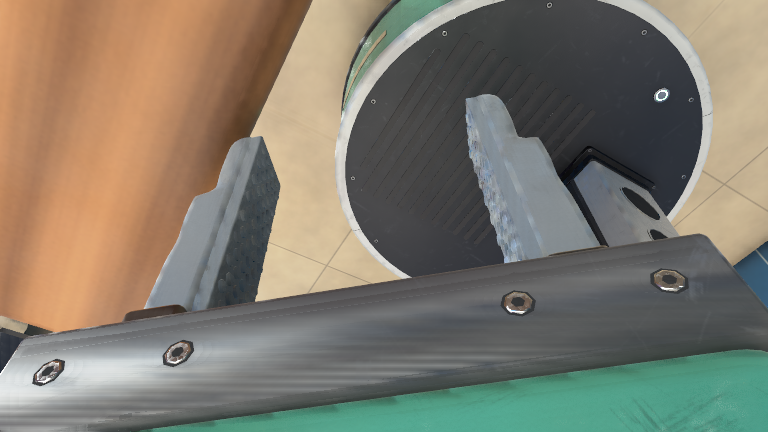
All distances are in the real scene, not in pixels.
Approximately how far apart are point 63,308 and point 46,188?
6.2 centimetres

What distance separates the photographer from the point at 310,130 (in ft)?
3.456

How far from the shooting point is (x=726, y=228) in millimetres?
1212

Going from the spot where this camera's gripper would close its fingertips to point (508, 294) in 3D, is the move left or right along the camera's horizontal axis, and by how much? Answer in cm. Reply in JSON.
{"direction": "right", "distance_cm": 2.3}

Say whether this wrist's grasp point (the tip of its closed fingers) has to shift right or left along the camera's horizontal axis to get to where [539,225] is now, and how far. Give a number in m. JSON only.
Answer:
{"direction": "right", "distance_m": 0.036}

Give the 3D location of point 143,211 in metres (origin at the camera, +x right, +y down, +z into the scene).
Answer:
(-0.084, -0.002, 0.178)

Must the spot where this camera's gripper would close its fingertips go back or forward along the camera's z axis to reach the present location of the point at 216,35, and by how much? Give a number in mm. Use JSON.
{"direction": "back", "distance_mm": 22}

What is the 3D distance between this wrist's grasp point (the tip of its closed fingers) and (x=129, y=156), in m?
0.077

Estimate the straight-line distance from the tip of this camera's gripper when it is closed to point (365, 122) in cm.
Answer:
59.2

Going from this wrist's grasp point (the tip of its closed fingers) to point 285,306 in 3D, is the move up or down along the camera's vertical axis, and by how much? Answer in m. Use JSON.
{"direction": "down", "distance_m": 0.037}

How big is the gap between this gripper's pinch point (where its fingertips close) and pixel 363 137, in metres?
0.604

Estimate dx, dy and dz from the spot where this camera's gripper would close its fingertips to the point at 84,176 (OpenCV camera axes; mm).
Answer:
(-94, 10, 6)

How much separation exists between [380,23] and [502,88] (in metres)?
0.239

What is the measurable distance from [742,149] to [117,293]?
1.244m

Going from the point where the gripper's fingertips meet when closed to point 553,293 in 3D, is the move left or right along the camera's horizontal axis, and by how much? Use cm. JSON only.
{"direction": "right", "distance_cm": 2.9}

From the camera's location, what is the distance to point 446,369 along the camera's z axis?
6.6cm

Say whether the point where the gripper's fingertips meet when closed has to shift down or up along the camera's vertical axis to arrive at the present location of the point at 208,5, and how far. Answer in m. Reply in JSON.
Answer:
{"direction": "up", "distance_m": 0.033}

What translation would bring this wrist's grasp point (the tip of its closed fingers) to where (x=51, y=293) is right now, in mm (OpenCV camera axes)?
(-127, 54, 40)

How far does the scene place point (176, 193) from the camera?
17.4 centimetres

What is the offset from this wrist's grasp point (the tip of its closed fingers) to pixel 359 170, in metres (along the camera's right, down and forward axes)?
(-0.033, -0.048, 0.631)
